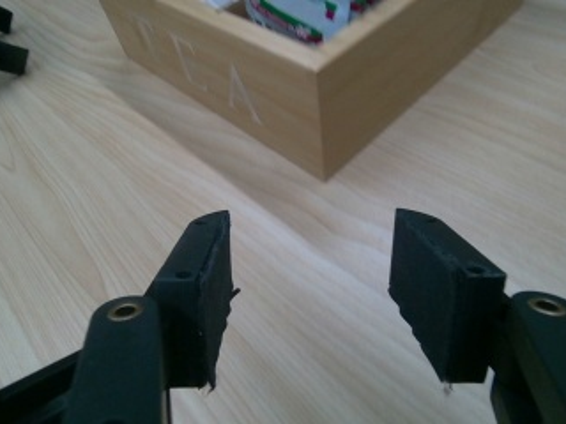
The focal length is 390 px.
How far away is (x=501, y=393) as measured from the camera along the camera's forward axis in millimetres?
67

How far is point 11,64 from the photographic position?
12.81 inches

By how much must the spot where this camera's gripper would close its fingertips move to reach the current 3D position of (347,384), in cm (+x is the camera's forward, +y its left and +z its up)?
(4.6, -1.9, -6.5)

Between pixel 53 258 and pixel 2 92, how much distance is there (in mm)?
206

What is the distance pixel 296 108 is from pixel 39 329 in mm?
170

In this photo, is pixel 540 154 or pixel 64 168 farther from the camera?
pixel 64 168

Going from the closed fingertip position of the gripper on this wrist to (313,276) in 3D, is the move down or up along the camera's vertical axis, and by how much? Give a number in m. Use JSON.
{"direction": "down", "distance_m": 0.025}

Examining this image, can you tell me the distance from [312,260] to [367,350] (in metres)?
0.05

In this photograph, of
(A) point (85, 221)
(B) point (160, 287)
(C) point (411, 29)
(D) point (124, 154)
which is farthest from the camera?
(D) point (124, 154)

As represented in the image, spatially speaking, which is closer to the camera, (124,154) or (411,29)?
(411,29)

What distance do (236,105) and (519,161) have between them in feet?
0.55

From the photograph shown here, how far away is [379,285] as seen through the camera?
0.597 feet

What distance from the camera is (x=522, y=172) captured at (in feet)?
0.69

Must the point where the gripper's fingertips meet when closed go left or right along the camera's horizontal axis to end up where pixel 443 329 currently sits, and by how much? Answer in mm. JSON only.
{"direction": "right", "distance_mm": 23}

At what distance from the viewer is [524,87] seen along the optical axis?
24.7 centimetres

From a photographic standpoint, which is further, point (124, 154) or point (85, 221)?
point (124, 154)

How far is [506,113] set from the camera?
236mm

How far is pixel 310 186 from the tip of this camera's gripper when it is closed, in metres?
0.11

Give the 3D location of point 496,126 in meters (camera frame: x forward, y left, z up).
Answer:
(0.230, -0.128, 0.052)

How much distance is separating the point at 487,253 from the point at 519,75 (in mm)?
145

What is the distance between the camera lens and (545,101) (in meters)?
0.24

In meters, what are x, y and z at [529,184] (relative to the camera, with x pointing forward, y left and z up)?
(0.204, -0.131, 0.015)

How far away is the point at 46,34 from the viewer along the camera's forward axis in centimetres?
38.3

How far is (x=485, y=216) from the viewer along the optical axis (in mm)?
196

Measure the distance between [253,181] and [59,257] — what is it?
11.9 cm

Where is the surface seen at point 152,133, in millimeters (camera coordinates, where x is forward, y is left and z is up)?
(268, 91, 55)

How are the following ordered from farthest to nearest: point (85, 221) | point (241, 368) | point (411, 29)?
point (85, 221) → point (411, 29) → point (241, 368)
